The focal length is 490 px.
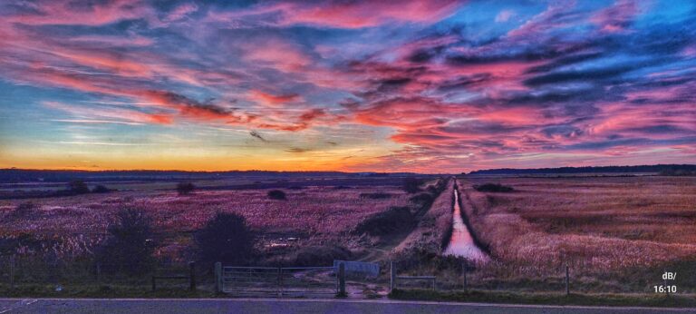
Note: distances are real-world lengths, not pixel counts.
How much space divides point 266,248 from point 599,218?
35.3 meters

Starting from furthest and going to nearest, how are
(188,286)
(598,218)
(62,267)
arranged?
1. (598,218)
2. (62,267)
3. (188,286)

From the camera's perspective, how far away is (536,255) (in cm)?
2727

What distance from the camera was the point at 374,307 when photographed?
50.9 feet

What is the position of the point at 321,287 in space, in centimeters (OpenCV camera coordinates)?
(-108, 523, 1991)

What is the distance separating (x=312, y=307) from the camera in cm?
1552

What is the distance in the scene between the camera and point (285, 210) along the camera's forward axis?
2422 inches

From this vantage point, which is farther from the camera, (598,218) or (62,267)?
(598,218)

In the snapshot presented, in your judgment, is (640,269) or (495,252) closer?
(640,269)

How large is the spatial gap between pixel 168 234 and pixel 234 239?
15296mm

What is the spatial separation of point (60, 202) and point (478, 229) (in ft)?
211

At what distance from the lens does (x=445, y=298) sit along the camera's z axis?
54.4 ft

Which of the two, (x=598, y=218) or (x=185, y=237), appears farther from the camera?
(x=598, y=218)

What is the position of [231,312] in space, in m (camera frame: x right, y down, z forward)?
(-3.49, 4.66, 14.84)

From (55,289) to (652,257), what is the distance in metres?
26.1

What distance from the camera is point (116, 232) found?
80.2 ft

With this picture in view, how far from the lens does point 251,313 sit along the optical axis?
14742 millimetres

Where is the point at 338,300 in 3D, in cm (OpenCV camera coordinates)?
(-32, 478, 1645)

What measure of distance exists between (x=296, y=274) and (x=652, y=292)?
14.7 metres

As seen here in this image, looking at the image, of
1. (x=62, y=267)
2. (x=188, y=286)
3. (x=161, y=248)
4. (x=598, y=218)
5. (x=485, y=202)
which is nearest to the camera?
(x=188, y=286)

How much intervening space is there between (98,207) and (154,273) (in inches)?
1879

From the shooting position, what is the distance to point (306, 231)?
4147cm

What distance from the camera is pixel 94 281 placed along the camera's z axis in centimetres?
2061
